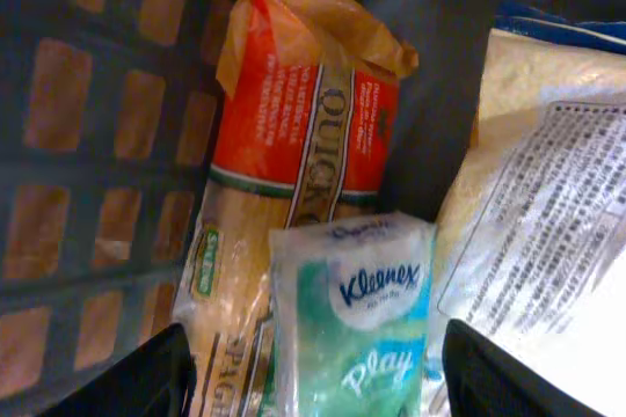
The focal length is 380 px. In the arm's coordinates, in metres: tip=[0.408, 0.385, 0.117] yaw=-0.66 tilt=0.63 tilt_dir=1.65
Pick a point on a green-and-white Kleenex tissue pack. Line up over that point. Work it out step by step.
Green-and-white Kleenex tissue pack: at (347, 314)
Where the gripper would land: (348, 319)
Offset right in the picture ≈ -0.001 m
Offset up in the picture ≈ 0.001 m
Picture right, in the arm's axes = (cos(yaw), sin(yaw)) = (cos(-0.66), sin(-0.66)) = (0.790, -0.613)
Picture up, in the arm's axes = (-sin(yaw), cos(yaw)) = (0.613, 0.790)
Move = offset right × picture right + offset up × picture up = -0.001 × (0.790, -0.613) + 0.001 × (0.613, 0.790) = (0.000, 0.001) m
Goal = tip + move = (0.408, 0.385) + (0.000, 0.001) = (0.408, 0.386) m
Length of the move = √(0.000² + 0.001²) = 0.001 m
Lined up before the move (within 0.02 m)? 0.001 < 0.02, so yes
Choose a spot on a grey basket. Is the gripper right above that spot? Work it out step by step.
Grey basket: at (51, 174)
Where the gripper would land: (348, 319)
Offset right in the picture ≈ -0.070 m
Offset up in the picture ≈ 0.042 m
Picture right, in the arm's axes = (cos(yaw), sin(yaw)) = (cos(-0.66), sin(-0.66)) = (0.790, -0.613)
Picture up, in the arm's axes = (-sin(yaw), cos(yaw)) = (0.613, 0.790)
Move = offset right × picture right + offset up × picture up = -0.070 × (0.790, -0.613) + 0.042 × (0.613, 0.790) = (-0.030, 0.076) m
Goal = tip + move = (0.408, 0.385) + (-0.030, 0.076) = (0.378, 0.461) m
Length of the move = √((-0.030)² + 0.076²) = 0.082 m
Lined up (within 0.02 m)? 0.082 ≥ 0.02, so no
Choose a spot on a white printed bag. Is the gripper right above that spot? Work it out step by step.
White printed bag: at (573, 209)
Where the gripper would land: (348, 319)
Offset right in the picture ≈ 0.063 m
Offset up in the picture ≈ 0.035 m
Picture right, in the arm's axes = (cos(yaw), sin(yaw)) = (cos(-0.66), sin(-0.66)) = (0.790, -0.613)
Picture up, in the arm's axes = (-sin(yaw), cos(yaw)) = (0.613, 0.790)
Move = offset right × picture right + offset up × picture up = 0.063 × (0.790, -0.613) + 0.035 × (0.613, 0.790) = (0.071, -0.011) m
Goal = tip + move = (0.408, 0.385) + (0.071, -0.011) = (0.479, 0.374) m
Length of the move = √(0.071² + (-0.011)²) = 0.072 m
Lined up (within 0.02 m)? 0.072 ≥ 0.02, so no
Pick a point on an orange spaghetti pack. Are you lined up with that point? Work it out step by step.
Orange spaghetti pack: at (295, 129)
Where the gripper would land: (348, 319)
Offset right in the picture ≈ -0.024 m
Offset up in the picture ≈ 0.061 m
Picture right, in the arm's axes = (cos(yaw), sin(yaw)) = (cos(-0.66), sin(-0.66)) = (0.790, -0.613)
Picture up, in the arm's axes = (-sin(yaw), cos(yaw)) = (0.613, 0.790)
Move = offset right × picture right + offset up × picture up = -0.024 × (0.790, -0.613) + 0.061 × (0.613, 0.790) = (0.018, 0.063) m
Goal = tip + move = (0.408, 0.385) + (0.018, 0.063) = (0.426, 0.448) m
Length of the move = √(0.018² + 0.063²) = 0.066 m
Lined up (within 0.02 m)? 0.066 ≥ 0.02, so no
